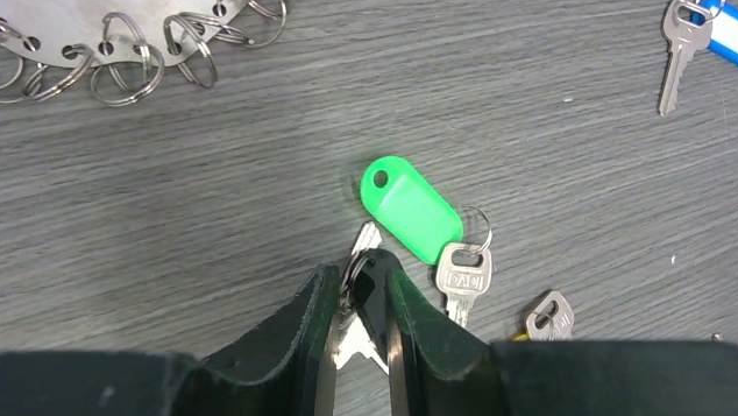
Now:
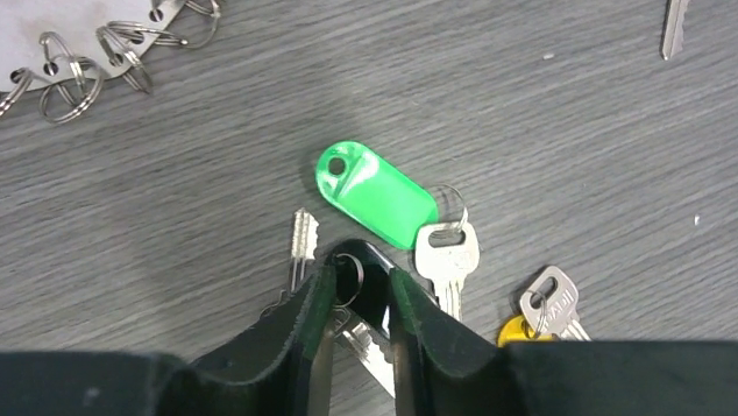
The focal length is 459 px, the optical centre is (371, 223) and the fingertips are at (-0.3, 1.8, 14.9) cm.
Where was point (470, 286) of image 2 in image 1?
[483, 303]
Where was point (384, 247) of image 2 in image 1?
[412, 261]
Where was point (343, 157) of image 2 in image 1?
[387, 171]
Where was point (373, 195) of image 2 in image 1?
[407, 209]
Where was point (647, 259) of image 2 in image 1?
[632, 290]
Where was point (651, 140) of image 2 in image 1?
[643, 185]
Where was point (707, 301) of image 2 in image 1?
[675, 331]
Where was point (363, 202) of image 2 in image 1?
[399, 215]
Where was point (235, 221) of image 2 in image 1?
[274, 223]
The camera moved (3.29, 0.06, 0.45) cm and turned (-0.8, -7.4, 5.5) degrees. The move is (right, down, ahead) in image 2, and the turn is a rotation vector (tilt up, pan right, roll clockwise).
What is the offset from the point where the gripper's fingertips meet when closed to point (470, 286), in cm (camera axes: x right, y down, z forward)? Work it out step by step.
In image 1: (483, 303)
Lens distortion: small
Without the rotation = (483, 303) rotated by (0.8, 7.4, -5.5) degrees = (555, 285)
Shift in x = 555 - 470 = 85 px
Pixels from centre = 555 - 371 = 184 px
Depth = (focal length × move right - pixels from centre × move ahead) / shift = (459 × 3.29 - 184 × 0.45) / 85 = (1510.11 - 82.8) / 85 = 1427.31 / 85 = 16.8 cm
Right of the camera = (x - centre x) × depth / focal length = (470 - 371) × 16.8 / 459 = 3.6 cm
Down from the camera = (y - centre y) × depth / focal length = (286 - 223) × 16.8 / 459 = 2.3 cm
Offset = (right, down, depth) - fingertips = (3.6, 2.3, 16.8) - (-0.3, 1.8, 14.9) = (3.9, 0.5, 1.9) cm
Between the fingers? maybe
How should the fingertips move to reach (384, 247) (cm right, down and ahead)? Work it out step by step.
In image 1: (412, 261)
Lens distortion: small
Without the rotation = (412, 261) rotated by (0.8, 7.4, -5.5) degrees = (476, 248)
Shift in x = 476 - 384 = 92 px
Pixels from centre = 476 - 371 = 105 px
Depth = (focal length × move right - pixels from centre × move ahead) / shift = (459 × 3.29 - 105 × 0.45) / 92 = (1510.11 - 47.25) / 92 = 1462.86 / 92 = 15.9 cm
Right of the camera = (x - centre x) × depth / focal length = (384 - 371) × 15.9 / 459 = 0.5 cm
Down from the camera = (y - centre y) × depth / focal length = (247 - 223) × 15.9 / 459 = 0.8 cm
Offset = (right, down, depth) - fingertips = (0.5, 0.8, 15.9) - (-0.3, 1.8, 14.9) = (0.8, -1.0, 1.0) cm
Between the fingers? maybe
